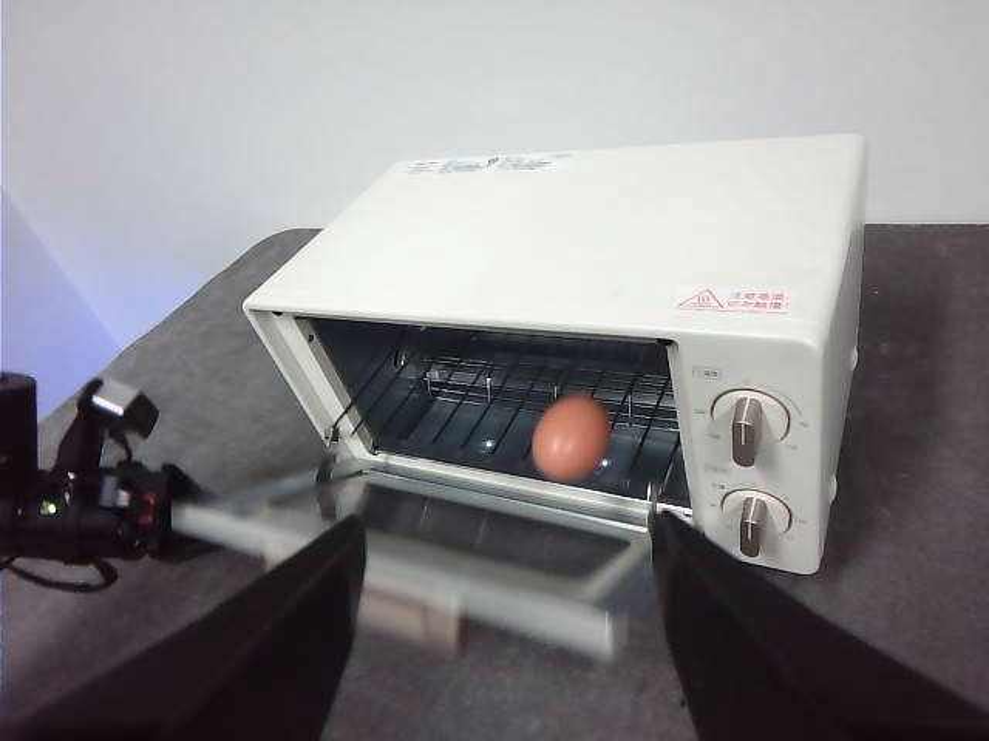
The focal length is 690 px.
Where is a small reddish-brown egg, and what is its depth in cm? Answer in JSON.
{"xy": [570, 437], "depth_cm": 44.0}
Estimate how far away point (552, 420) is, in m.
0.450
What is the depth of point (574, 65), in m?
0.709
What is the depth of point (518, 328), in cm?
37.7
